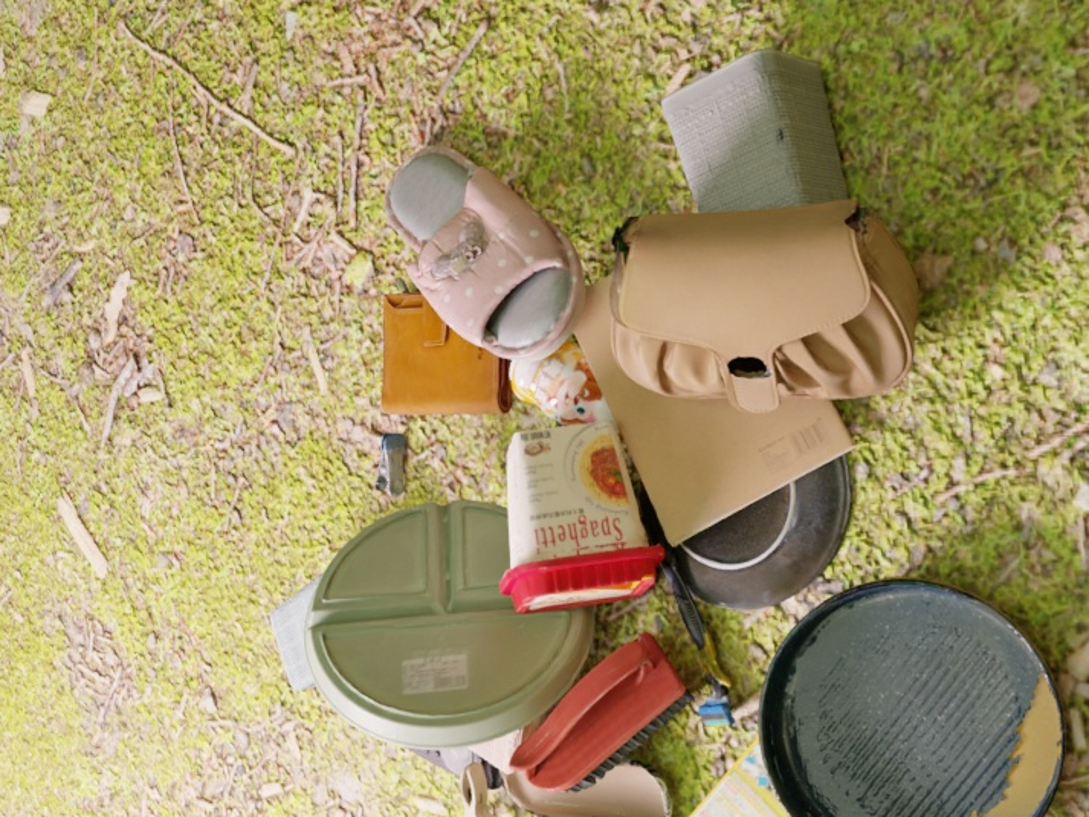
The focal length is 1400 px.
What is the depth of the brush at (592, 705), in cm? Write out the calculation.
Opposite edges: (526, 781), (667, 658)
Physical size across the line of sight ≈ 14.2 cm
Size in the image = √((667 − 526)² + (781 − 658)²) = 187 px
Distance from the camera = focal length × physical size ÷ size in the image = 1400 × 14.2 ÷ 187 = 106.3 cm
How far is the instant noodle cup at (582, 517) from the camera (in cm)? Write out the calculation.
Opposite edges: (585, 423), (585, 606)
Physical size across the line of sight ≈ 13.6 cm
Size in the image = 606 − 423 = 183 px
Distance from the camera = focal length × physical size ÷ size in the image = 1400 × 13.6 ÷ 183 = 104.0 cm
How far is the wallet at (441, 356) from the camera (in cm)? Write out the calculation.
Opposite edges: (382, 362), (508, 362)
Physical size across the line of sight ≈ 10.7 cm
Size in the image = 508 − 382 = 126 px
Distance from the camera = focal length × physical size ÷ size in the image = 1400 × 10.7 ÷ 126 = 118.9 cm
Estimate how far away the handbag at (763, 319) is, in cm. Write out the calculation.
Opposite edges: (611, 319), (919, 295)
Physical size across the line of sight ≈ 20.3 cm
Size in the image = √((919 − 611)² + (319 − 295)²) = 309 px
Distance from the camera = focal length × physical size ÷ size in the image = 1400 × 20.3 ÷ 309 = 92.0 cm
